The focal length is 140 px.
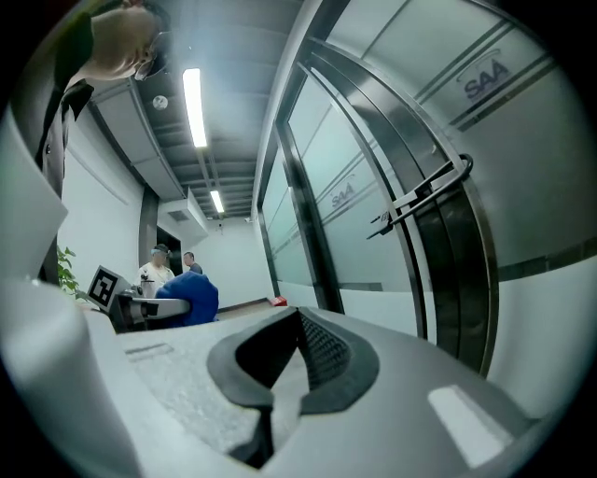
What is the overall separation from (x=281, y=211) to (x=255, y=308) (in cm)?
300.9

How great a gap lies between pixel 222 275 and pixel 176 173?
2.812m

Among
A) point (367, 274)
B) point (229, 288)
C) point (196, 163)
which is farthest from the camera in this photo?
point (229, 288)

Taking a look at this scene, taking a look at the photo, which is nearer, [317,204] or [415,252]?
[415,252]

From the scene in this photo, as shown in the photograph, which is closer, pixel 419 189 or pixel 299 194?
pixel 419 189

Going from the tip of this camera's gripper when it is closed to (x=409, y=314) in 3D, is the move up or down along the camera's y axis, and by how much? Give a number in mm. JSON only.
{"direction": "down", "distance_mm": 272}

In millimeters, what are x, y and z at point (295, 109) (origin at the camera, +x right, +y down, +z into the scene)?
(-47, -1147, 1011)

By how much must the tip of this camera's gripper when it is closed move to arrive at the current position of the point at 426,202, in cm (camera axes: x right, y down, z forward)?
(36.6, -15.5, 21.1)

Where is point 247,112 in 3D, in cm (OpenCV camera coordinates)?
(-71.4, -169.5, 147.6)

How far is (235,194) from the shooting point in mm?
3160

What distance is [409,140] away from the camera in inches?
14.01

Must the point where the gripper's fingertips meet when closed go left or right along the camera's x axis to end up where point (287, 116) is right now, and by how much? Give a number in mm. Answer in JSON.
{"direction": "left", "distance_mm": 118}

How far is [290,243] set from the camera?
1.662 m

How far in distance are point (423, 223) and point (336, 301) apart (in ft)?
2.477

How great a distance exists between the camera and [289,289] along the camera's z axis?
2019 mm

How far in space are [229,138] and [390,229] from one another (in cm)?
243.9

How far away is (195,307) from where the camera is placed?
0.628 feet

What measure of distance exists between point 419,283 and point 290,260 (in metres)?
1.492

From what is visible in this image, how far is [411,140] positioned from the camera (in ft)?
1.149

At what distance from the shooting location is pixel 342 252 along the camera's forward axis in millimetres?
826

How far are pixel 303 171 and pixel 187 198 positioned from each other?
2699 mm

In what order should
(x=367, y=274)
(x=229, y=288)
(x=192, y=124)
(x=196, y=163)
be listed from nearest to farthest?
1. (x=367, y=274)
2. (x=192, y=124)
3. (x=196, y=163)
4. (x=229, y=288)

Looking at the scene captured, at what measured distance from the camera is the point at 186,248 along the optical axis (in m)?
3.525

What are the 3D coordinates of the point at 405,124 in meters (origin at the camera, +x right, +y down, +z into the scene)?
(0.369, -0.399, 0.349)

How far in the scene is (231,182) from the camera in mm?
2735

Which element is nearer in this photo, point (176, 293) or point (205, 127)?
point (176, 293)

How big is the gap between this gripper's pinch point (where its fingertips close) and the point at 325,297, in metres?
0.974
